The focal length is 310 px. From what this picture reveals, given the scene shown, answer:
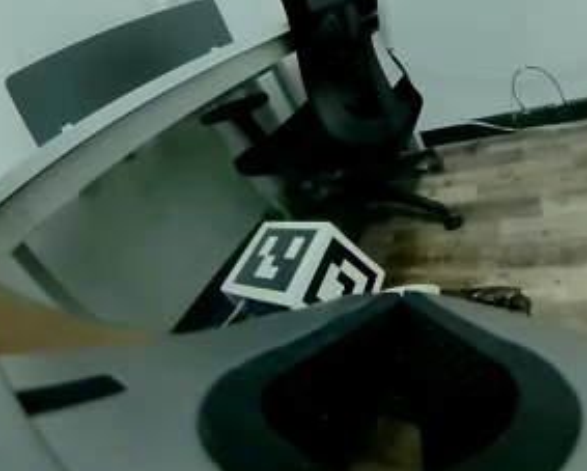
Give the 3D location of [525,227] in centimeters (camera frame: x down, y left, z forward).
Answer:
(1.1, -64.0, 73.6)

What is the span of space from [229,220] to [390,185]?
67.2cm

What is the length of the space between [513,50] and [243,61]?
950 mm

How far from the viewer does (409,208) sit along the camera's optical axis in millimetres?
1101

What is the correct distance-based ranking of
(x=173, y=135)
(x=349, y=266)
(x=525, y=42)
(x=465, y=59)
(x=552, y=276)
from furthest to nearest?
(x=173, y=135) → (x=465, y=59) → (x=525, y=42) → (x=552, y=276) → (x=349, y=266)

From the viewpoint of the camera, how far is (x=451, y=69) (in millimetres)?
968

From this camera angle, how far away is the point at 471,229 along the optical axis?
86.0 centimetres

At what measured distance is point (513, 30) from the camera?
73.5cm

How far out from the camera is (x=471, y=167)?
1043 mm

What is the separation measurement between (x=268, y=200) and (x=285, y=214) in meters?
0.096

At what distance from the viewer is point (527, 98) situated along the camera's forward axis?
88.5 cm

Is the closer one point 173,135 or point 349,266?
point 349,266

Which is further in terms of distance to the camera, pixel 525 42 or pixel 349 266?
pixel 525 42

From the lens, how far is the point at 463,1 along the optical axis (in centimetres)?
75.5

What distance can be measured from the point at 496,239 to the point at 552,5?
0.831 metres

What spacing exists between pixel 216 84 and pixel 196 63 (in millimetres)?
58

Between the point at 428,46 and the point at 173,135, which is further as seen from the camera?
the point at 173,135

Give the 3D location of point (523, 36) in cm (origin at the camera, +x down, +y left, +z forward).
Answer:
(-66.8, -76.8, 73.0)

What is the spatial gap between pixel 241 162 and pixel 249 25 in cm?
64.5

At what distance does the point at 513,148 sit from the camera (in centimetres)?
97.0

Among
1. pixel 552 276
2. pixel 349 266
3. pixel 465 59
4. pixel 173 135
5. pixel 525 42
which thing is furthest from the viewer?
pixel 173 135

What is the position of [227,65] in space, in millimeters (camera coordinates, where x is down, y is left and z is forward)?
(-294, 135, 531)

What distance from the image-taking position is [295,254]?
0.724ft
